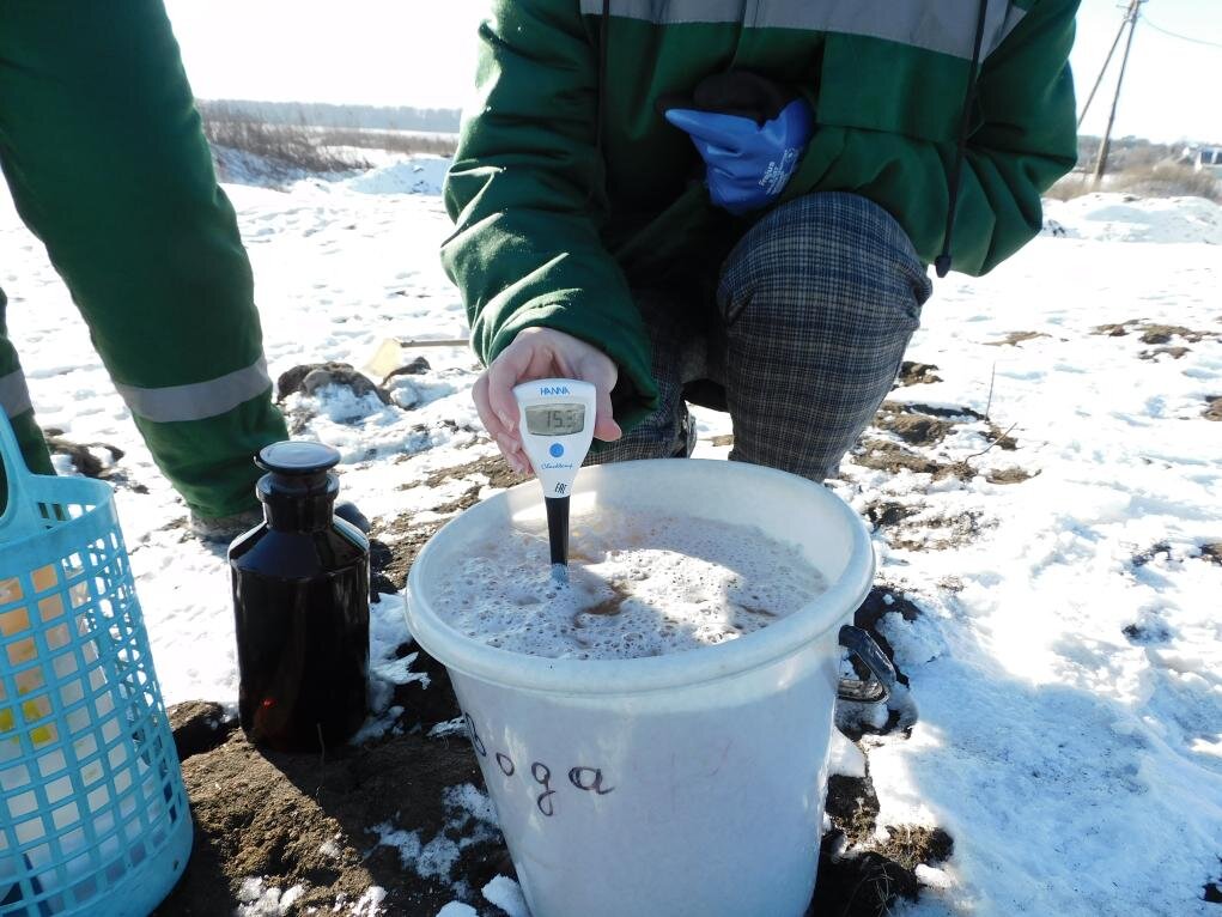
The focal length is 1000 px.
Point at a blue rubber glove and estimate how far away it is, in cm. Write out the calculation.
Pixel: (747, 152)
Edges: (699, 152), (806, 147)
Size in the image = sqrt((806 - 699)**2 + (152 - 147)**2) = 107 px
Real size ~ 9.0 cm
Depth = focal length * real size / size in the image = 1000 * 9.0 / 107 = 84.1 cm
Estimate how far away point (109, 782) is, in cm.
65.6
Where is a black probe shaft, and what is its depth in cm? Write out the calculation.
Pixel: (558, 529)
Edges: (557, 497), (560, 566)
Size in the image = sqrt((560 - 557)**2 + (566 - 497)**2) = 69 px
Real size ~ 4.7 cm
Depth = focal length * real size / size in the image = 1000 * 4.7 / 69 = 68.1 cm
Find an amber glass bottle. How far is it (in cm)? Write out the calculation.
Pixel: (302, 607)
Edges: (299, 443), (302, 748)
Size in the image = sqrt((302 - 299)**2 + (748 - 443)**2) = 305 px
Real size ~ 24.1 cm
Depth = focal length * real size / size in the image = 1000 * 24.1 / 305 = 79.0 cm
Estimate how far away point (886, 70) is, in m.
0.829
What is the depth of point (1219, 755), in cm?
78.7
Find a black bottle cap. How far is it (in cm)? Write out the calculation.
Pixel: (297, 457)
Edges: (254, 460), (339, 457)
Size in the image = sqrt((339 - 254)**2 + (460 - 457)**2) = 85 px
Real size ~ 6.4 cm
Depth = focal length * real size / size in the image = 1000 * 6.4 / 85 = 75.3 cm
